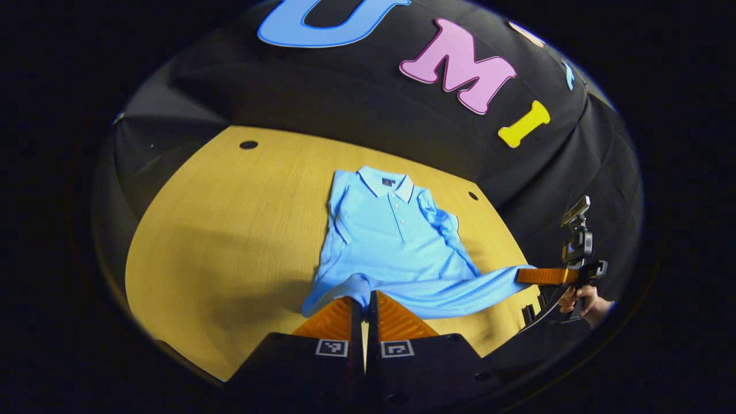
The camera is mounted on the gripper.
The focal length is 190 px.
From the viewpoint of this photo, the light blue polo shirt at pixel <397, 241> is 355 mm away.
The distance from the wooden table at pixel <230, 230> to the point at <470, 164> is 869 mm.
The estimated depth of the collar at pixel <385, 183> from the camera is 503 mm.
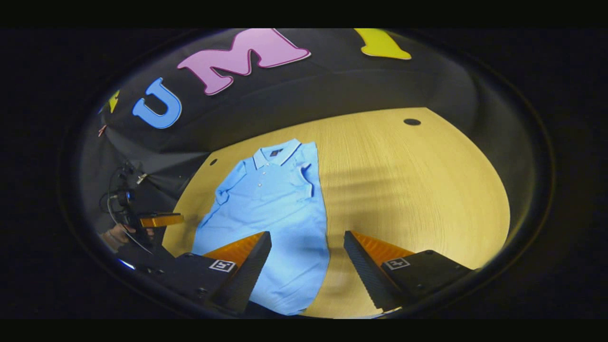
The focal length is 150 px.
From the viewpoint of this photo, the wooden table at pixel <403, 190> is 228 mm away.
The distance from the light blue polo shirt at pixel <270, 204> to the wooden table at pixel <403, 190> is 289 mm.
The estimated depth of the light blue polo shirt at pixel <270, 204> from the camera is 320 mm.
